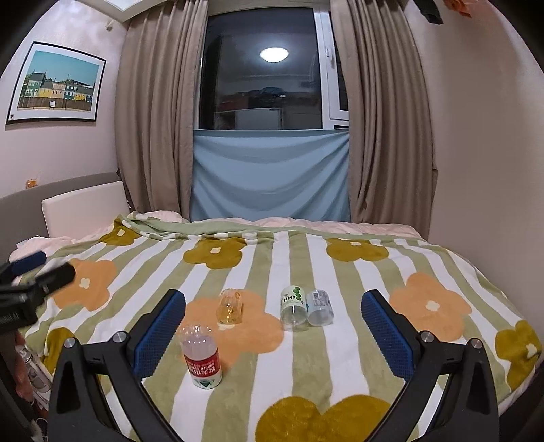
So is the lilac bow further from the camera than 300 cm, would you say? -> I can't find the lilac bow in this picture.
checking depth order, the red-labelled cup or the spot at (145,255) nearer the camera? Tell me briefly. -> Closer: the red-labelled cup
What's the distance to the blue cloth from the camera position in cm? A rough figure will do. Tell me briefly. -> Depth: 130 cm.
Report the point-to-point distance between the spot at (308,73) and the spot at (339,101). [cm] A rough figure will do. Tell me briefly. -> Roughly 29 cm.
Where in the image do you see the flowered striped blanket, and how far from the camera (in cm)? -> (340,374), 31 cm
